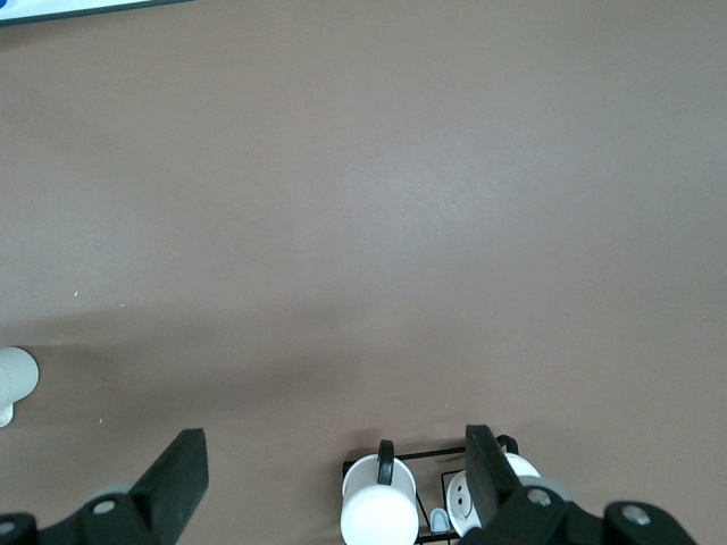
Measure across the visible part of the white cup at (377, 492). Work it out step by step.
Real size: about 8.3 cm
Endpoints: (343, 492), (415, 492)
Apparent size = 415 - 343 = 72 px
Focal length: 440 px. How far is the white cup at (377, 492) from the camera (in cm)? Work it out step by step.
Distance from the camera = focal length * real size / apparent size = 440 * 8.3 / 72 = 50.7 cm
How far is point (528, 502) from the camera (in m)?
0.10
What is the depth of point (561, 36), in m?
0.58
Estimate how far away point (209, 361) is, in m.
0.62
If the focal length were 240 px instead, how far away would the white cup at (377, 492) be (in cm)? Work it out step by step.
Distance from the camera = focal length * real size / apparent size = 240 * 8.3 / 72 = 27.7 cm
